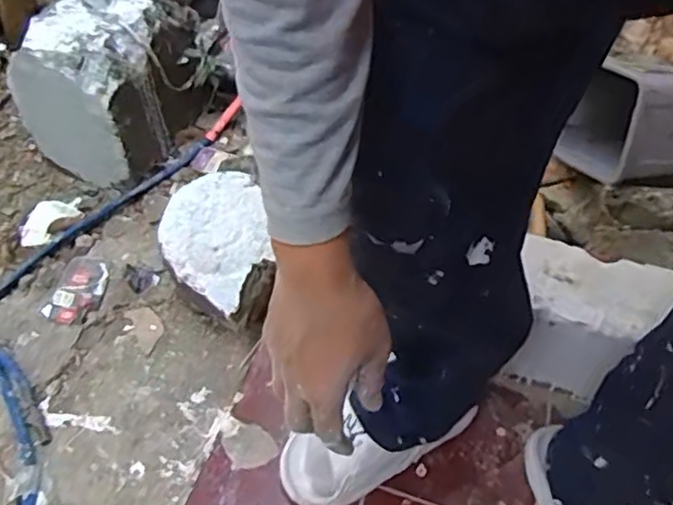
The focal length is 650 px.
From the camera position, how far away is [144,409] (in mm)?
901

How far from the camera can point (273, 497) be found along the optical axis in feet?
2.63

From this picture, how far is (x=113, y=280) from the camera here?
1037 mm

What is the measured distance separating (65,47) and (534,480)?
935 millimetres

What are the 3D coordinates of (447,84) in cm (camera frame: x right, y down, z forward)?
(7.1, -10.7, 41.4)

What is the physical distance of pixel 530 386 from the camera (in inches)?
35.38

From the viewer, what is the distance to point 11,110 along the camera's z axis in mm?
1293

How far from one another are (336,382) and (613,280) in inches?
20.38

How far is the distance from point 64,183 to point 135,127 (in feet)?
0.66

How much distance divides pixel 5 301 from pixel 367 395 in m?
0.80

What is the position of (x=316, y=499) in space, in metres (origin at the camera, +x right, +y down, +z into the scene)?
(-0.024, 0.297, 0.787)

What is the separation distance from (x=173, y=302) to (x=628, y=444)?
68.4cm

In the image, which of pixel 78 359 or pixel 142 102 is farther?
pixel 142 102

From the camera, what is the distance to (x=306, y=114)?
1.135 feet

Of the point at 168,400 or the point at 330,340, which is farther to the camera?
the point at 168,400

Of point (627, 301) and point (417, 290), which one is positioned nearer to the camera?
point (417, 290)

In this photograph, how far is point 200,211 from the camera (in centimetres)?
87.5

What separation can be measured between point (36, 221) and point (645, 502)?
39.28 inches

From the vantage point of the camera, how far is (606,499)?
2.161 ft

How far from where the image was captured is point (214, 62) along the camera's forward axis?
1206 millimetres

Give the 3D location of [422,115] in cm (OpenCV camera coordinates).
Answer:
(5.7, -9.0, 42.8)

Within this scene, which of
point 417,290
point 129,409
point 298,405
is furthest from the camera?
point 129,409

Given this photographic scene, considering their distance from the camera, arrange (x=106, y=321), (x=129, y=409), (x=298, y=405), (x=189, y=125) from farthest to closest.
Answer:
(x=189, y=125) → (x=106, y=321) → (x=129, y=409) → (x=298, y=405)
